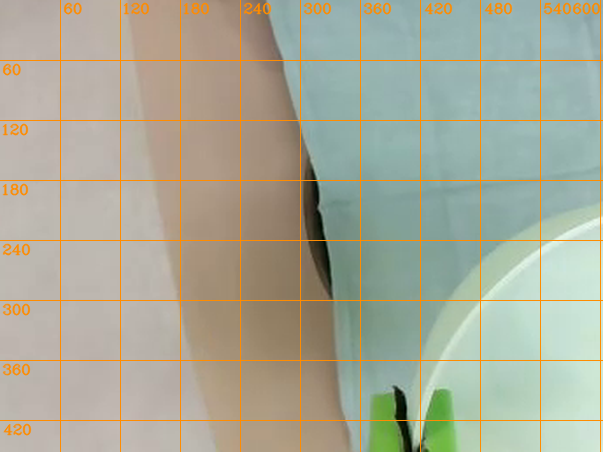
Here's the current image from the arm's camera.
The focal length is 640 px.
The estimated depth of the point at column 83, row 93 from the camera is one thousand three hundred fifty-four millimetres.
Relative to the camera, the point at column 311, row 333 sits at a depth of four hundred twenty-four millimetres.
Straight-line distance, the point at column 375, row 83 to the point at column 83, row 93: one thousand one hundred twenty-four millimetres.
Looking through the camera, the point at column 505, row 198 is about three hundred eighty-six millimetres away.
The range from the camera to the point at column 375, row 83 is three hundred eighty-nine millimetres.
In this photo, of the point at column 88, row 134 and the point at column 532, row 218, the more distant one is the point at column 88, row 134.
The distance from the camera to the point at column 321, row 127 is three hundred eighty-seven millimetres.
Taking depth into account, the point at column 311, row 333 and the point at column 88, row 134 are one thousand eighty-eight millimetres apart.
